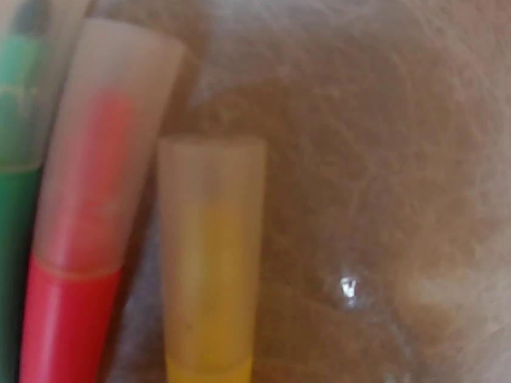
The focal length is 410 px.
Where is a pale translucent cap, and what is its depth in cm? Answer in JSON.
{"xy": [125, 66], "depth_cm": 5.2}
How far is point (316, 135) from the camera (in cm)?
6.0
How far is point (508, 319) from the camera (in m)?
0.072
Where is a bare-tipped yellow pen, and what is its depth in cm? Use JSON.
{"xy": [211, 180], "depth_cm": 5.2}
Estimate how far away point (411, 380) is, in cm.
7.9
